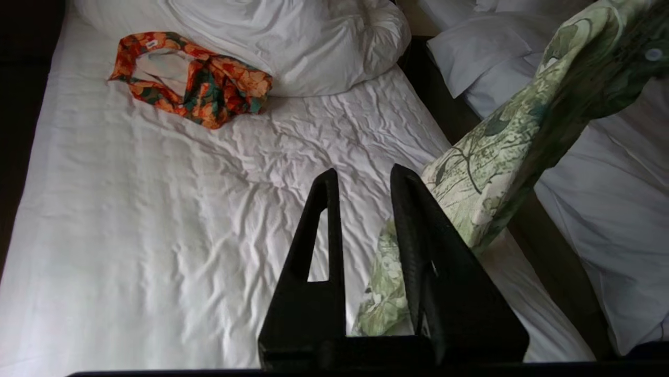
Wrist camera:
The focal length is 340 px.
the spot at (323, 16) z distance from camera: 40 inches
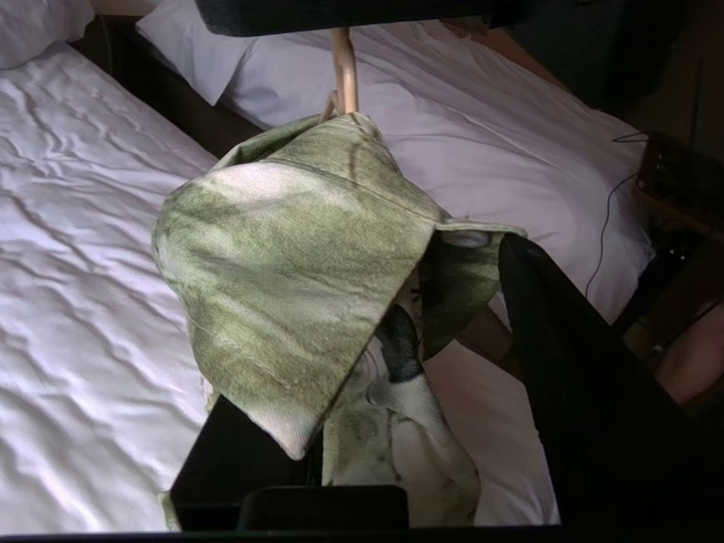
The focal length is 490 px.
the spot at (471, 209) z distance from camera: 48 inches
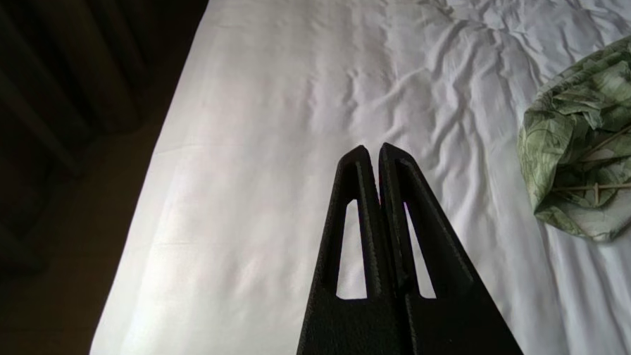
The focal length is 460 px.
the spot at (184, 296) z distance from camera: 21 inches
